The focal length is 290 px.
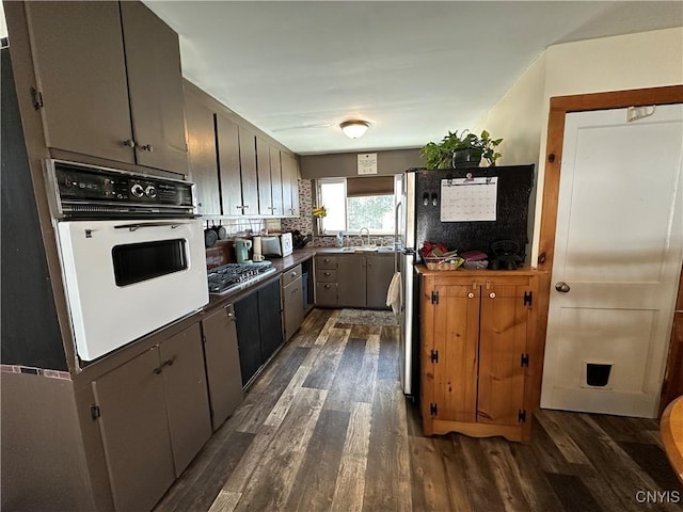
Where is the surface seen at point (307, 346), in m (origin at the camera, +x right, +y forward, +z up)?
(-0.36, 3.09, -0.97)

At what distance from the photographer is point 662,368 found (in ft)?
5.98

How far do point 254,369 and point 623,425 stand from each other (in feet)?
8.49

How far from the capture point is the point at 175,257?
1.42 meters

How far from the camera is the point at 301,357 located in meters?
2.83

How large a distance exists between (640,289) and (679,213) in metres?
0.48

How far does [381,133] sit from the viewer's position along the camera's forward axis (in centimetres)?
335

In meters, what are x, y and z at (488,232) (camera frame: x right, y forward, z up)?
(0.96, 1.88, 0.16)

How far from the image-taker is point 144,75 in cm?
132

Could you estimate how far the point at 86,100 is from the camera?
1.05m

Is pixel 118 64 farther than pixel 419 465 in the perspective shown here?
No

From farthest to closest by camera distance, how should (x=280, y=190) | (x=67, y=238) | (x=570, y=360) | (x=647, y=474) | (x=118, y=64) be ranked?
(x=280, y=190)
(x=570, y=360)
(x=647, y=474)
(x=118, y=64)
(x=67, y=238)

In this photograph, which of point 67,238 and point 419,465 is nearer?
point 67,238

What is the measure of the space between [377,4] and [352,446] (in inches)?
92.0

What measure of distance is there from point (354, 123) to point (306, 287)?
2.16 m

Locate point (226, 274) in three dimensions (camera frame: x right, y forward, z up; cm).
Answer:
(-93, 234, -15)

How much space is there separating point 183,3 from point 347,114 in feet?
5.39

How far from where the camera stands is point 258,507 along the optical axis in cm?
139

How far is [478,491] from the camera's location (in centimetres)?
144

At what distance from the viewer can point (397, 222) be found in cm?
269

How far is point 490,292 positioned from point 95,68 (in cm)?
206

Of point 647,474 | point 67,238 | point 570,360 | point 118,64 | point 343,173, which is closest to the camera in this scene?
point 67,238

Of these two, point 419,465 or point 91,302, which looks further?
point 419,465
